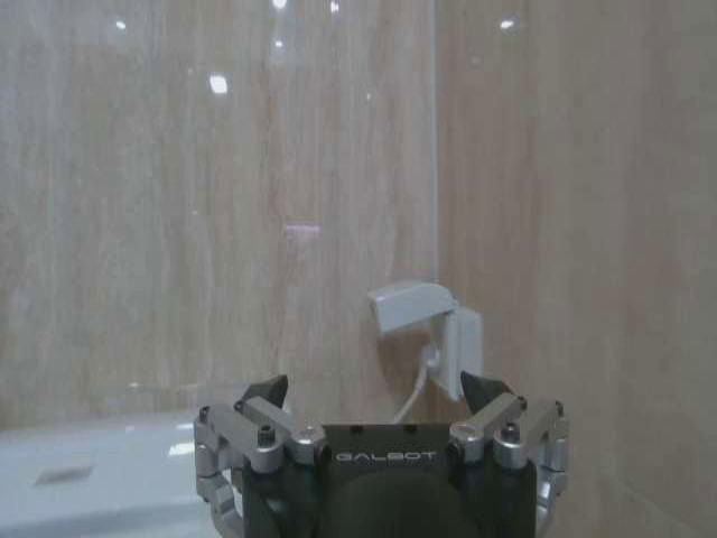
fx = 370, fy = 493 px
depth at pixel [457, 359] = 51.7 cm
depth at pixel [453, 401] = 55.9 cm
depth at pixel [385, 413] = 55.8 cm
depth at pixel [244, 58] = 56.7 cm
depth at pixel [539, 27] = 44.8 cm
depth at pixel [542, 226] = 44.2 cm
